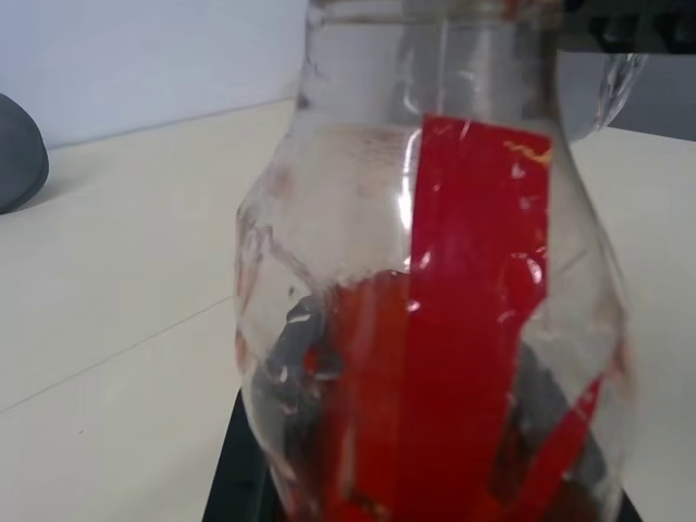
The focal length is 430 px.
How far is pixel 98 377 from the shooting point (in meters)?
0.211

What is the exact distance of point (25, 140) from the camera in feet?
1.091

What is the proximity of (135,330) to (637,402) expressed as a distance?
0.261 m

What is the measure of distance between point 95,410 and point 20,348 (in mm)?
72

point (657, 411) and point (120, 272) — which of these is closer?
point (657, 411)

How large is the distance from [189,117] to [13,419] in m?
0.512

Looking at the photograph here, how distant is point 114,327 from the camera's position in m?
0.242

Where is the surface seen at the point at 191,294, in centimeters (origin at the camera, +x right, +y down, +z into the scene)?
(-9.7, 1.9, 26.8)

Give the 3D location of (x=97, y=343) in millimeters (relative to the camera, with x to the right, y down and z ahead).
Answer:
(-136, 44, 231)

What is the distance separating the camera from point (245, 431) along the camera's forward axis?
0.064m

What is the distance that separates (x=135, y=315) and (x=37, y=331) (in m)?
0.053

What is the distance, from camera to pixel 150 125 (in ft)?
1.885

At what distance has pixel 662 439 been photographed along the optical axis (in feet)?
0.603

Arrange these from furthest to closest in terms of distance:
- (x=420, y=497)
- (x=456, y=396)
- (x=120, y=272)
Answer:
(x=120, y=272) > (x=456, y=396) > (x=420, y=497)

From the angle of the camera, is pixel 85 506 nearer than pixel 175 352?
Yes

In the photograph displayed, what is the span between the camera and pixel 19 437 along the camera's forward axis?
0.184 m

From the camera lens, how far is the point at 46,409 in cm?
19.6

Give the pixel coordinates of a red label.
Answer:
(435, 326)
